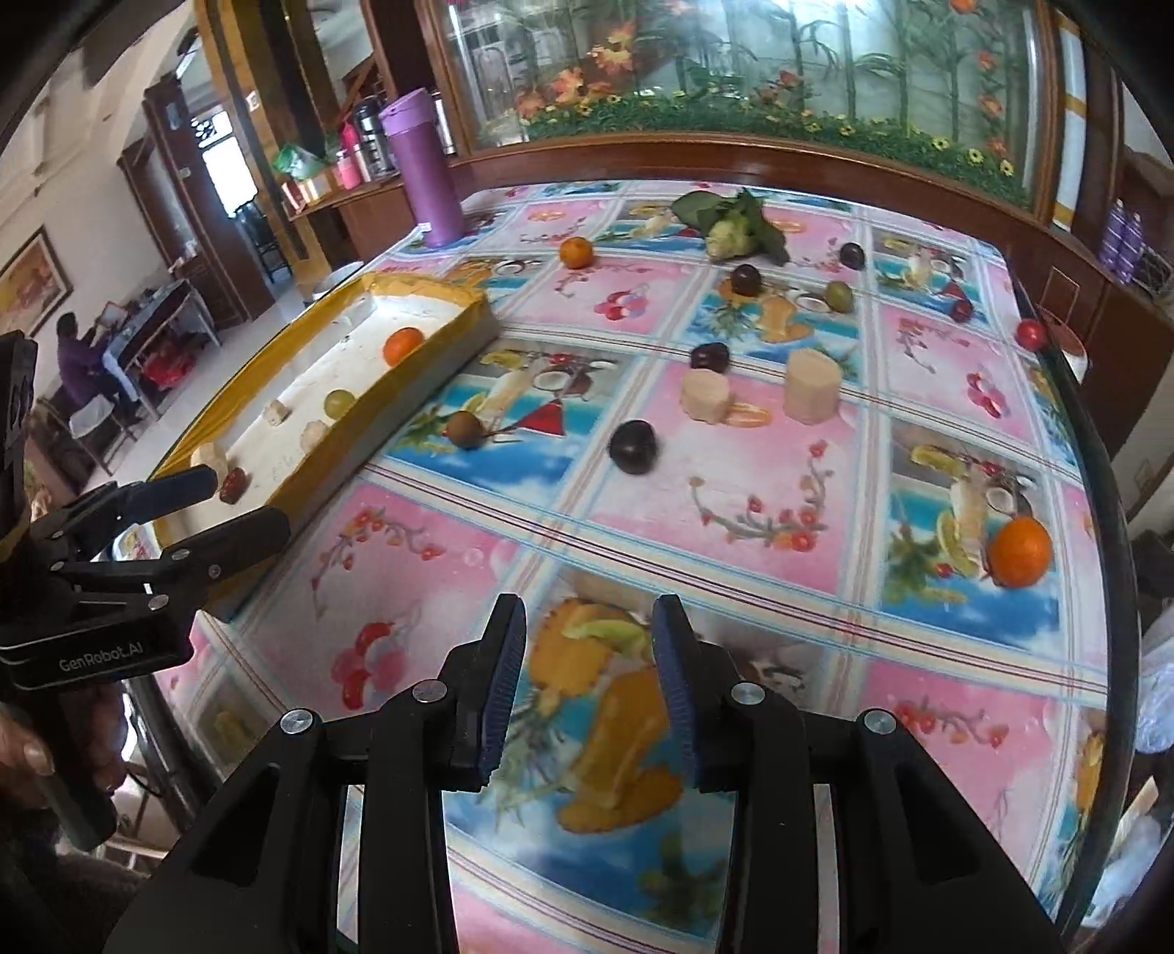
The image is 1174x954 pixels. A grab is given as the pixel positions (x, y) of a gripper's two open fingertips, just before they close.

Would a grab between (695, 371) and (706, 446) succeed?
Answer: No

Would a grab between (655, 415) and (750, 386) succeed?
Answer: Yes

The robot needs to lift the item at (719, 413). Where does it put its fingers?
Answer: [[661, 399], [747, 404]]

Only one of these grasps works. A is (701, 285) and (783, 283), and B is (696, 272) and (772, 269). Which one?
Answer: A

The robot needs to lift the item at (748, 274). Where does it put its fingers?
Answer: [[723, 293], [765, 280]]

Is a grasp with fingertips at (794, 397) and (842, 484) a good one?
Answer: No

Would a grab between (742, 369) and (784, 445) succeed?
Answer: No

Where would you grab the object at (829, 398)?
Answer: [[765, 387], [853, 414]]

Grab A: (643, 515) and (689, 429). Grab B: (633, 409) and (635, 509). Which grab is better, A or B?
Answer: B

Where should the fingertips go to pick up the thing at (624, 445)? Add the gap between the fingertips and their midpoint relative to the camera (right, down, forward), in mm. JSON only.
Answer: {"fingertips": [[589, 459], [675, 450]], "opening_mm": 45, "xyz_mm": [25, -18, 229]}

